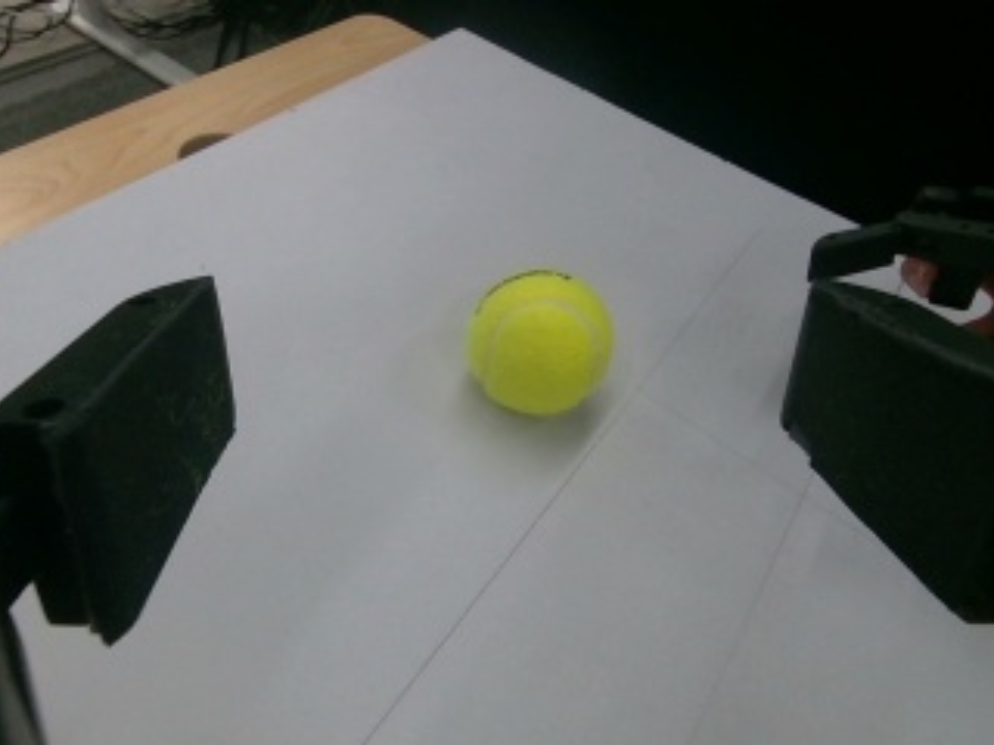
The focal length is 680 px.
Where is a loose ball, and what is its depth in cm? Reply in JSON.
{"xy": [542, 343], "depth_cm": 28.3}
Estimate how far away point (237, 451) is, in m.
0.290
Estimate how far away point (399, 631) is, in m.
0.252
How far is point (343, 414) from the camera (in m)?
0.311
